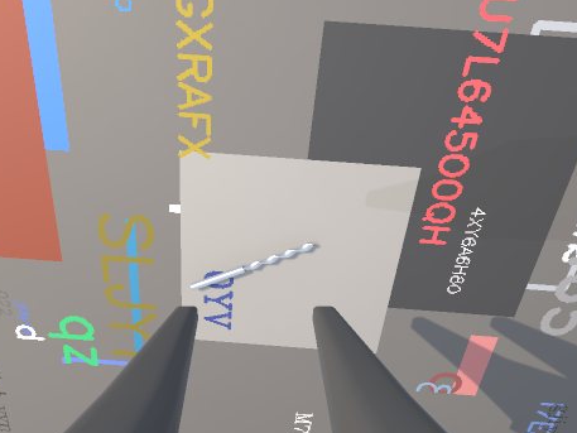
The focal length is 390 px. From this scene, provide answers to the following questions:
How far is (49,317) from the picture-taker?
0.609ft

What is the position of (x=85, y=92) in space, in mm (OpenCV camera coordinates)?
(-78, -47, 140)

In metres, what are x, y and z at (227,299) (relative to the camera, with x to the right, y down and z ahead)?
(-0.030, 0.039, 0.185)

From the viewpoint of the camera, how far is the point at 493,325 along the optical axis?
0.644ft

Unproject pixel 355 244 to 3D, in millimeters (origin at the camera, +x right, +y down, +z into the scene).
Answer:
(28, 12, 174)

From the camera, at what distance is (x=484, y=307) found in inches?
7.54

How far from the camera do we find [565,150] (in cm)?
15.9

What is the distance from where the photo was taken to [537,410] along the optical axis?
0.22 meters

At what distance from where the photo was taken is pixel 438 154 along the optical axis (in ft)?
0.52

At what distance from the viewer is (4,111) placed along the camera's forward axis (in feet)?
0.46

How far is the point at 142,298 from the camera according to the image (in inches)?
7.19

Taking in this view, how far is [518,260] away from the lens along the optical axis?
0.594 feet
